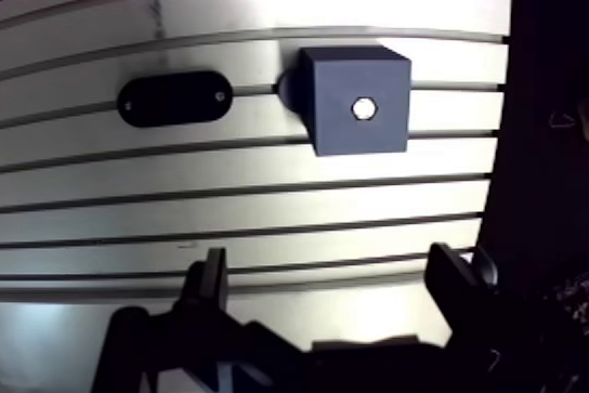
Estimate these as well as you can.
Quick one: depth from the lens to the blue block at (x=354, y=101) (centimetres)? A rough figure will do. 29 cm
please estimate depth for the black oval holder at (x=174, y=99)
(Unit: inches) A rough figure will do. 14 in
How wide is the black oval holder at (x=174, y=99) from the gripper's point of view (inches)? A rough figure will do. 2 in
